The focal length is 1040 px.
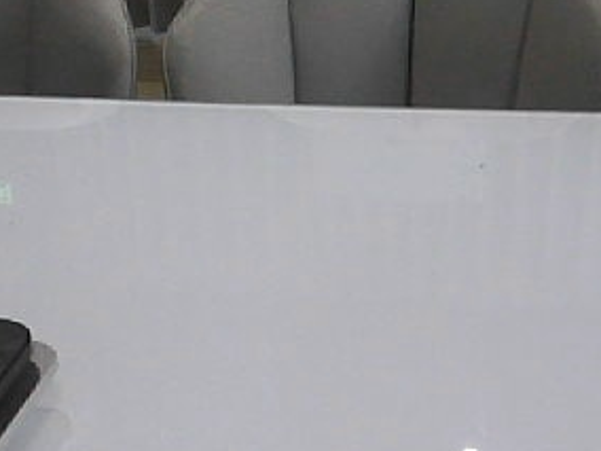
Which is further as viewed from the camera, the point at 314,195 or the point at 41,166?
the point at 41,166

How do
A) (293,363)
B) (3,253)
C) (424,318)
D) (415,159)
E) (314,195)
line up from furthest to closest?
(415,159) > (314,195) > (3,253) > (424,318) > (293,363)

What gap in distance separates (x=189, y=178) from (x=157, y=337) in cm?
22.0

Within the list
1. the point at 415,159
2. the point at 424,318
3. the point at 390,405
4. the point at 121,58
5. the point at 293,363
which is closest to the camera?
the point at 390,405

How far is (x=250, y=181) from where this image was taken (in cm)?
72.5

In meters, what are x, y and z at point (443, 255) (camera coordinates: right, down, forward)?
(0.084, 0.017, 0.611)

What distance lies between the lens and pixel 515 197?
2.252ft

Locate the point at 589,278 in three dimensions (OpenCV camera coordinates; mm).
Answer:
(163, 29, 577)

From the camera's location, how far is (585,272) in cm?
58.5

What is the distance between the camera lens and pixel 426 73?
114.5 centimetres

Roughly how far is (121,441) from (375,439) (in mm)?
108

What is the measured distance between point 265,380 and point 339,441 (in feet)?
0.20

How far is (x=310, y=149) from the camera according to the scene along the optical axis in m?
0.78

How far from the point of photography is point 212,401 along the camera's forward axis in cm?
47.3

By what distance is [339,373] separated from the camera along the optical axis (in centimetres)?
49.3

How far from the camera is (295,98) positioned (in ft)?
3.78

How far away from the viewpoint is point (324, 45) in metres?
1.15

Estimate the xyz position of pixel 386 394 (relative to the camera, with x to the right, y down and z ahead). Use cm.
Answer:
(3.9, 7.8, 47.4)

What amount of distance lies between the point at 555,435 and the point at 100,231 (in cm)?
32.5

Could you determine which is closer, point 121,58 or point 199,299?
point 199,299

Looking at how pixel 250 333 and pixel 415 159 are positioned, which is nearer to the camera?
pixel 250 333

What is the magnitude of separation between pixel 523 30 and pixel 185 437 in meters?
0.75

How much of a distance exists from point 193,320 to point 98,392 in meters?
0.08
